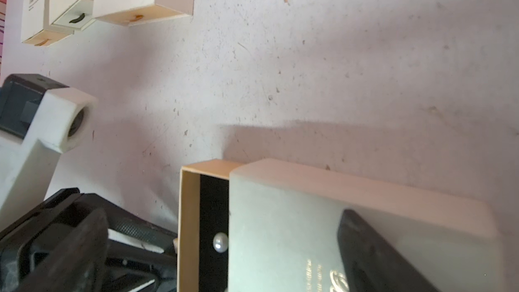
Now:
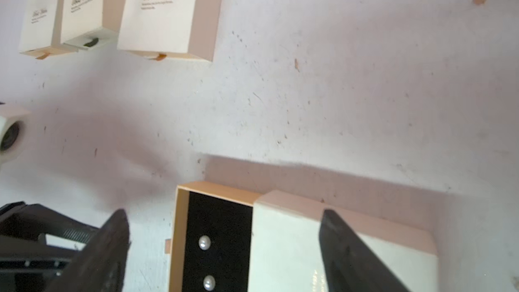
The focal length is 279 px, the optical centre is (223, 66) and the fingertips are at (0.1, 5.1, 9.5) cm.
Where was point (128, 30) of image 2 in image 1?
out of view
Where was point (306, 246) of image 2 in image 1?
[294, 227]
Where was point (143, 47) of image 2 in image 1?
[114, 8]
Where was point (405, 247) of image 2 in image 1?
[444, 228]
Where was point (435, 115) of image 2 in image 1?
[486, 26]
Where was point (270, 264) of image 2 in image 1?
[252, 253]
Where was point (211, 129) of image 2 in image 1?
[196, 94]
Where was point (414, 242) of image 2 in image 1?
[459, 219]
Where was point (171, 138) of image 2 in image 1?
[157, 110]
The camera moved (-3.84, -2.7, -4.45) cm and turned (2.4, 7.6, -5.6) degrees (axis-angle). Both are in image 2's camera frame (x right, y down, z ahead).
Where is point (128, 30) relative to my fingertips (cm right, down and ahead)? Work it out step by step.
Match in image 1: out of view, so can't triangulate
Depth by eye: about 27.4 cm
Right of the camera: about -9.3 cm
Down from the camera: about -3.3 cm
Offset = (right, down, depth) - fingertips = (-9.3, -3.3, 27.4) - (0.1, 5.1, 9.5) = (-9.4, -8.4, 17.9) cm
Would the fingertips close on that exact spot? no
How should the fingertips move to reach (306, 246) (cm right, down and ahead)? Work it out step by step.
Match in image 1: (294, 227)
Lens distortion: small
Corrected for the turn = (294, 227) rotated by (-2.4, -7.6, 5.6) degrees = (241, 244)
Shift in x = 241 - 306 = -65 px
Pixels from centre = 241 - 223 = 18 px
Depth = (focal length * move right - pixels from centre * move ahead) / shift = (279 * (-3.84) - 18 * (-4.45)) / (-65) = (-1071.36 - (-80.1)) / (-65) = -991.26 / (-65) = 15.3 cm
Right of the camera: about 4.5 cm
Down from the camera: about 9.2 cm
Offset = (right, down, depth) - fingertips = (4.5, 9.2, 15.3) - (0.1, 5.1, 9.5) = (4.4, 4.1, 5.8) cm
Would the fingertips close on that exact spot? no
